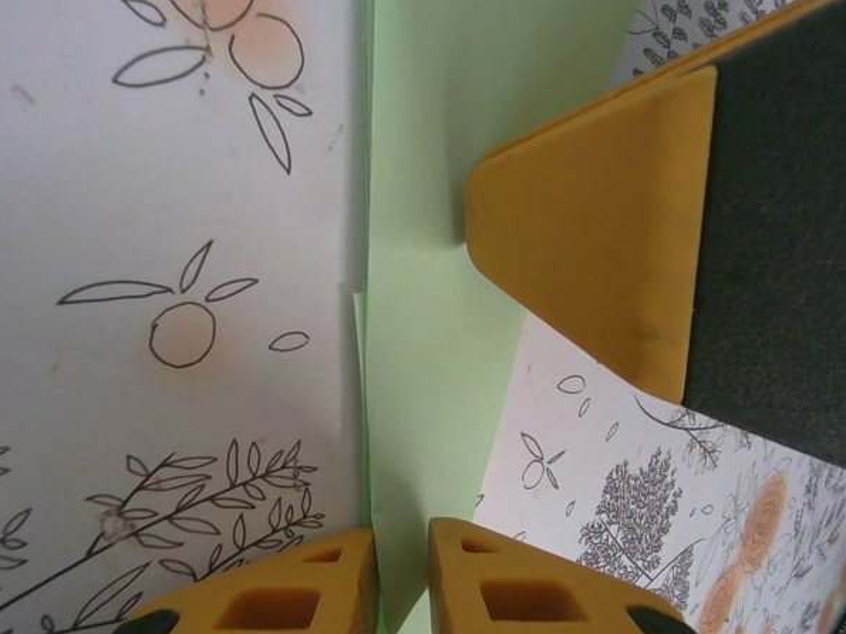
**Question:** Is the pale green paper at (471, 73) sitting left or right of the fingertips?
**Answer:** right

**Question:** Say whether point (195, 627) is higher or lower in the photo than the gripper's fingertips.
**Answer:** lower

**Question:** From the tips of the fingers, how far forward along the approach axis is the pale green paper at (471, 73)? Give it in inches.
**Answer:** 1.1

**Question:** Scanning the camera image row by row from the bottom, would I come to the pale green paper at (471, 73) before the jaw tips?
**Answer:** no

